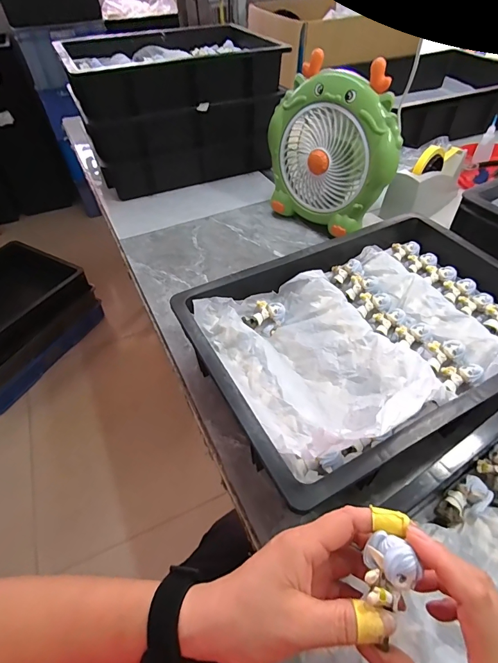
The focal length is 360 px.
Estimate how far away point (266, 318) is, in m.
0.506
